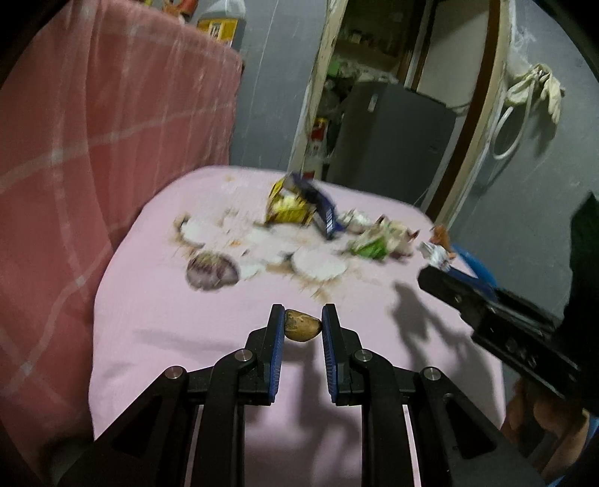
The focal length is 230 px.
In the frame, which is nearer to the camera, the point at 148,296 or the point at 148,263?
the point at 148,296

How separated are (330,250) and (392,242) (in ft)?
0.219

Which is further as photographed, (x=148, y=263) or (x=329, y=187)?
(x=329, y=187)

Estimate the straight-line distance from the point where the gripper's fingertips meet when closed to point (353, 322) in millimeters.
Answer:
59

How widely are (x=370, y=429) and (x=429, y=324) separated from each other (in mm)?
178

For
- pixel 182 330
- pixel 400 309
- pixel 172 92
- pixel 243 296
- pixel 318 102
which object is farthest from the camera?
pixel 318 102

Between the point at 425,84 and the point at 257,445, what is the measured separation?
79.72 inches

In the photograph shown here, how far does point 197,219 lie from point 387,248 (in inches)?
7.86

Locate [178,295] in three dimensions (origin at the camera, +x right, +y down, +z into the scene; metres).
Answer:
(-0.092, 0.032, 0.153)

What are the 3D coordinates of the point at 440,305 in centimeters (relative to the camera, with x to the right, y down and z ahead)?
(14.7, 5.6, 20.7)

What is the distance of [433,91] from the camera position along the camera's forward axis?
112.7 cm

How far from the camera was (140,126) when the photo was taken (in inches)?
7.02

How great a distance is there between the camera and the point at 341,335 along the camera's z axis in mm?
88

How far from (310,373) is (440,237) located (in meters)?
0.243

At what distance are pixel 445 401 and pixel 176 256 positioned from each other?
8.27 inches

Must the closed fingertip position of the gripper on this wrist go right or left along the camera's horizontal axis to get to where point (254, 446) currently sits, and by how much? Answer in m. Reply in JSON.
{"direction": "left", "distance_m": 0.026}

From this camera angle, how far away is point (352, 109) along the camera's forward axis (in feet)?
3.957

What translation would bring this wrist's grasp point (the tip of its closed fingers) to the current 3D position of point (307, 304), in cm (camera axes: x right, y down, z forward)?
(0.5, 0.5, 4.4)

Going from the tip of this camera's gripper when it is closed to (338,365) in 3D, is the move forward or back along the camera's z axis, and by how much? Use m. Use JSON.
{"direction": "back", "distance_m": 0.061}

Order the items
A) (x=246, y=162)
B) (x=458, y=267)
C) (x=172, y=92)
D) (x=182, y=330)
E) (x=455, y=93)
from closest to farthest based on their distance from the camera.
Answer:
(x=182, y=330) → (x=172, y=92) → (x=458, y=267) → (x=246, y=162) → (x=455, y=93)

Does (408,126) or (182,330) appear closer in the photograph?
(182,330)

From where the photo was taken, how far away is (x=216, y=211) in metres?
0.248

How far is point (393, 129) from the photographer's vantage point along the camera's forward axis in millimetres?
974

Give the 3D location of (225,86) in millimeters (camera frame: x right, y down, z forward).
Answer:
(-168, -371, 394)

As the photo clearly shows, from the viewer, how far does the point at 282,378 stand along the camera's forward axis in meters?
0.129

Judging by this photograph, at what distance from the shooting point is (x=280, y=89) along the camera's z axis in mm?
573

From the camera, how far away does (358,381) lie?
0.065 m
